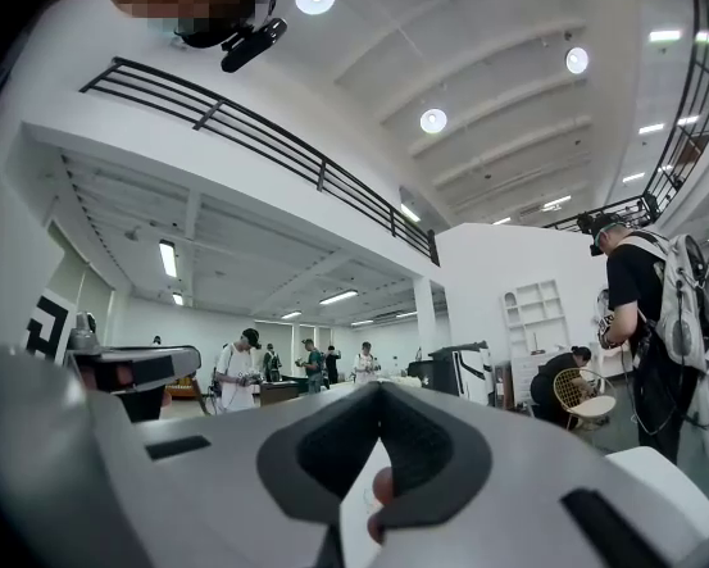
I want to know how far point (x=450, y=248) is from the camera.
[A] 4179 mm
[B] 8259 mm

[A]

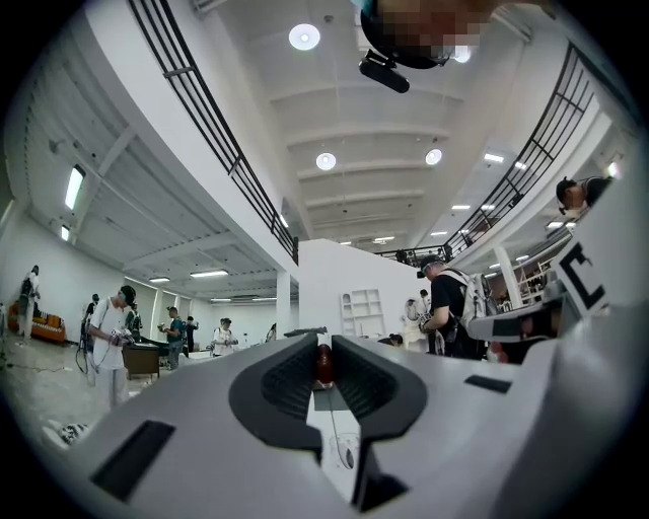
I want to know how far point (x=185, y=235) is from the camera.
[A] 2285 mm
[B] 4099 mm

[A]

